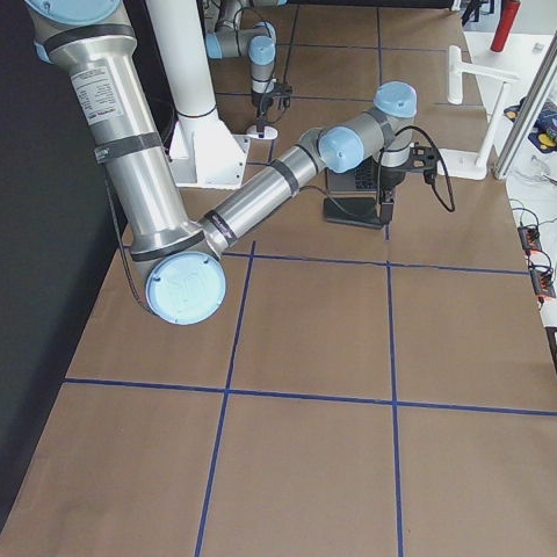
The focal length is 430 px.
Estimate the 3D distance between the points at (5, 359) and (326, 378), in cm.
73.2
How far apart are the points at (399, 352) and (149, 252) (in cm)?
69.2
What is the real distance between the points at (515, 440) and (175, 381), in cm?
79.5
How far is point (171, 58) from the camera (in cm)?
113.3
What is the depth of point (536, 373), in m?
1.051
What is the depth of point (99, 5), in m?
0.518
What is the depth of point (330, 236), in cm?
129.9
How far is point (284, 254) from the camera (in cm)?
125.9
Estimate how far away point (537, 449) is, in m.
0.948
